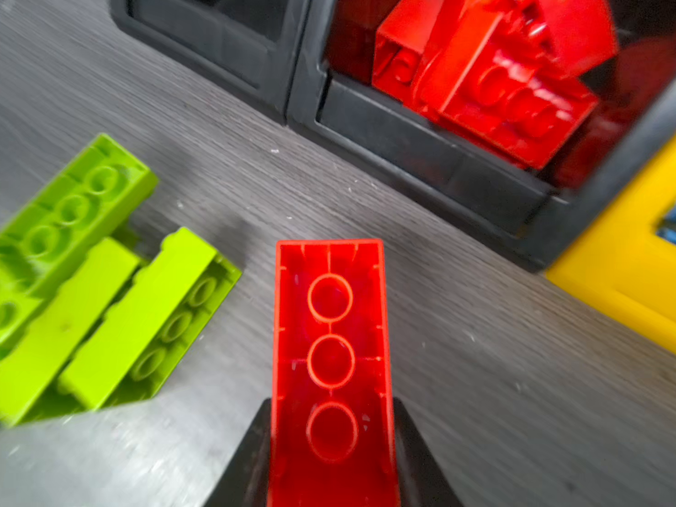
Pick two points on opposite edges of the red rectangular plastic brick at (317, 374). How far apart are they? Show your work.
Actual size ~ 3.0 cm
Endpoints: (273, 374), (390, 374)
Size in the image = 390 - 273 = 117 px
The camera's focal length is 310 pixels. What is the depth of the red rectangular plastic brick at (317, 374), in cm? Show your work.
Distance = focal length * actual size / size in the image = 310 * 3.0 / 117 = 7.9 cm
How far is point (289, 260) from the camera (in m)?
0.094
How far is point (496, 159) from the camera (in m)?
0.112
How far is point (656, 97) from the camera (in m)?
0.084
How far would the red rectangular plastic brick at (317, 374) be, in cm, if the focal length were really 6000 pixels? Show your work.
Distance = focal length * actual size / size in the image = 6000 * 3.0 / 117 = 153.8 cm
